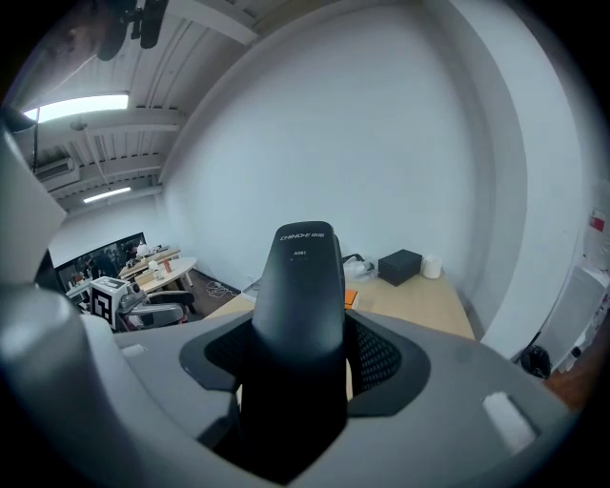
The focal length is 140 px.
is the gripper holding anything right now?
nothing that can be seen
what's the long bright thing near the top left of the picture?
it's a lit ceiling light.
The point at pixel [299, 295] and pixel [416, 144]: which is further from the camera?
pixel [416, 144]
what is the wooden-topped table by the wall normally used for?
it's used for putting things on or working at.
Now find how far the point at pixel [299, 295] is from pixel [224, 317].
56 millimetres
